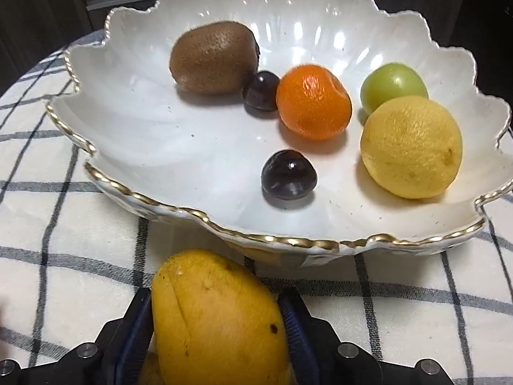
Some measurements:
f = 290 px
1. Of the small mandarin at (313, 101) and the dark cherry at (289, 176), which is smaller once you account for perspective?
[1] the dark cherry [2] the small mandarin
1
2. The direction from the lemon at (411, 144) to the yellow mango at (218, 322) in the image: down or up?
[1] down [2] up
1
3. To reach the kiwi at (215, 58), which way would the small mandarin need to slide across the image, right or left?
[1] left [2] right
1
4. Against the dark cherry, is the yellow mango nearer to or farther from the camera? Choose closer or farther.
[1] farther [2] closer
2
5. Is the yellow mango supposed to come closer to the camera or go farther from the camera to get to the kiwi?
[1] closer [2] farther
2
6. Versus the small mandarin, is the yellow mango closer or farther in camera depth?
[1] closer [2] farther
1
